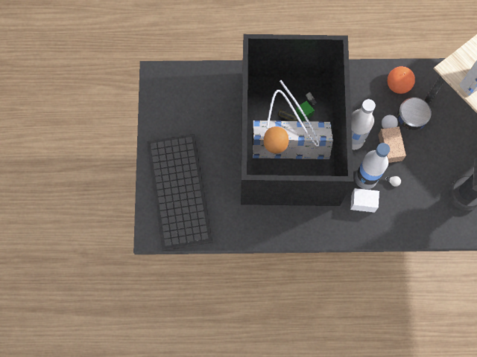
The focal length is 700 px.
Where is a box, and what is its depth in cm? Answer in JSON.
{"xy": [394, 143], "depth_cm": 183.5}
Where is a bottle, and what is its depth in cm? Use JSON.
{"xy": [373, 166], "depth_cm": 169.6}
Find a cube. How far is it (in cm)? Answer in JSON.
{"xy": [306, 109], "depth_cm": 186.9}
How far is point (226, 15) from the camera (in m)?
2.855
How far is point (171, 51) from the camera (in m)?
2.805
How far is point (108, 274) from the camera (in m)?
2.534
